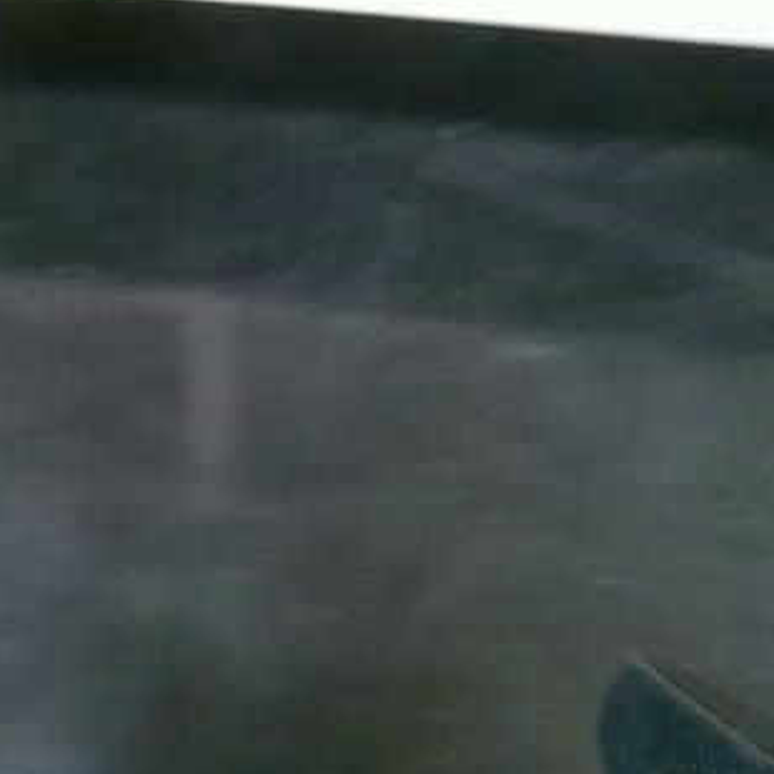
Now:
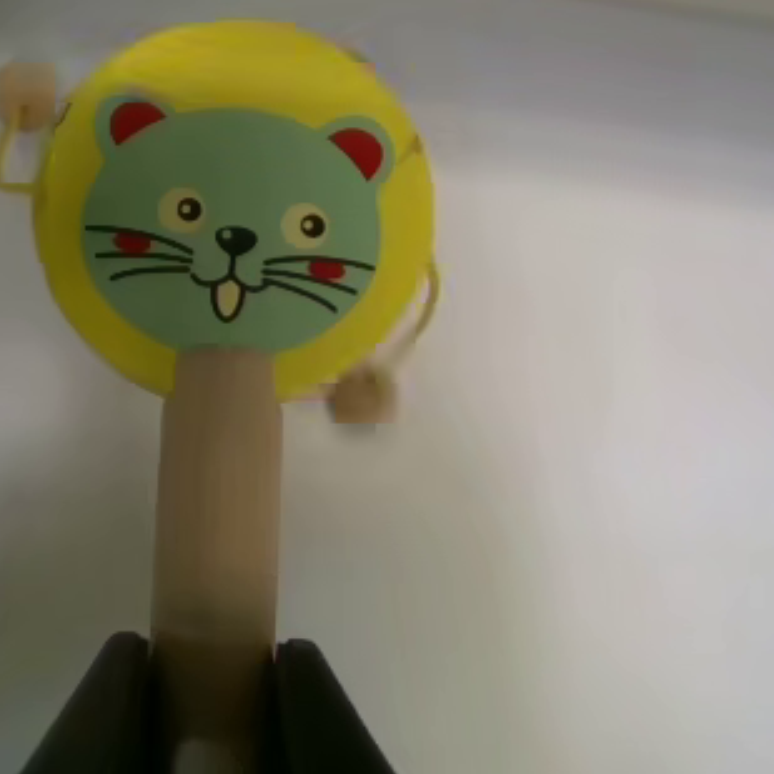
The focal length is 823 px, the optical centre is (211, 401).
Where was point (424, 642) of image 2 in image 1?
out of view
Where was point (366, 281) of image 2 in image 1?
out of view
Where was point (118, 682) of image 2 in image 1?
on the gripper
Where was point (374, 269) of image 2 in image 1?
out of view
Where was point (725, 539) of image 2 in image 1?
out of view
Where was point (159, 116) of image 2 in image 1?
out of view
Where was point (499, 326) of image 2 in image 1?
out of view
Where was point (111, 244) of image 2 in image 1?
out of view
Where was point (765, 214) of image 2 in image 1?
out of view
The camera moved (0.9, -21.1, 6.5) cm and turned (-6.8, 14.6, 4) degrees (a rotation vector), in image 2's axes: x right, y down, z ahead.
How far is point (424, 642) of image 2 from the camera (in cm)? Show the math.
Match in image 1: out of view, so can't triangulate
Estimated depth ~ 15.6 cm
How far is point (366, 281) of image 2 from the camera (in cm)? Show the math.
Match in image 1: out of view, so can't triangulate
Estimated depth ~ 10.4 cm
